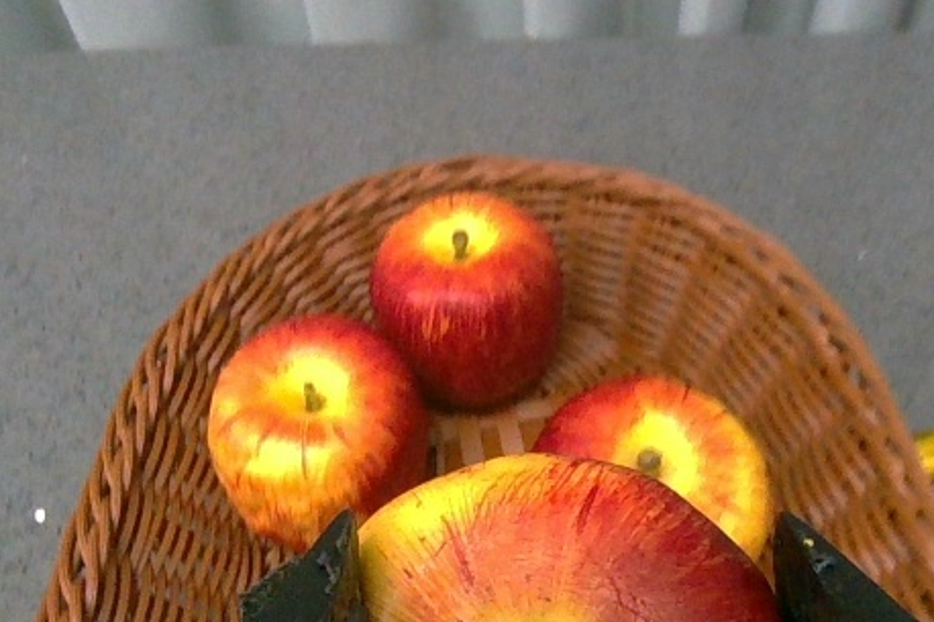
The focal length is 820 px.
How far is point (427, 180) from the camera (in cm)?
32.0
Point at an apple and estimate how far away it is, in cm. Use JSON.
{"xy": [465, 280], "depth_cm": 26.6}
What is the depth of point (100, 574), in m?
0.23
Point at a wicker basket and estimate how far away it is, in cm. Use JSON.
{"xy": [678, 290], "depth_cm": 30.5}
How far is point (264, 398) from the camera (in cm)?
24.2
